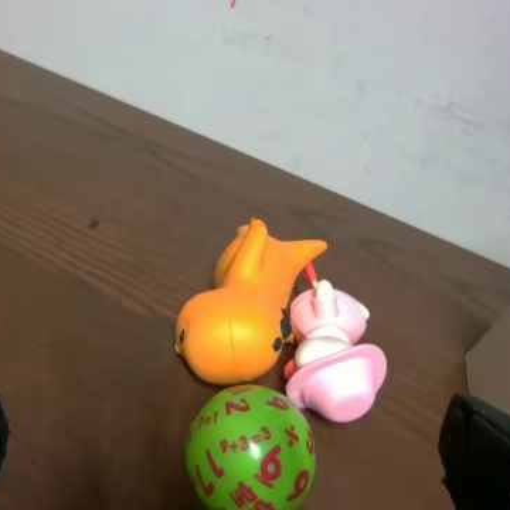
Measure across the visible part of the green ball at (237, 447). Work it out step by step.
Actual span ≈ 6.2 cm
Edge pixels: (187, 447), (313, 447)
Span in the image = 313 - 187 = 126 px
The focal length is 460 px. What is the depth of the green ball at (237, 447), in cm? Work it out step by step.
Distance from the camera = focal length · actual span / span in the image = 460 · 6.2 / 126 = 22.6 cm
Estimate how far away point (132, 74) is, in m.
0.620
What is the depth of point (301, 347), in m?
0.302
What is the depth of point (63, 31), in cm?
62.2
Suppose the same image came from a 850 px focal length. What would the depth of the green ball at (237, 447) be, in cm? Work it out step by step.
Distance from the camera = focal length · actual span / span in the image = 850 · 6.2 / 126 = 41.8 cm
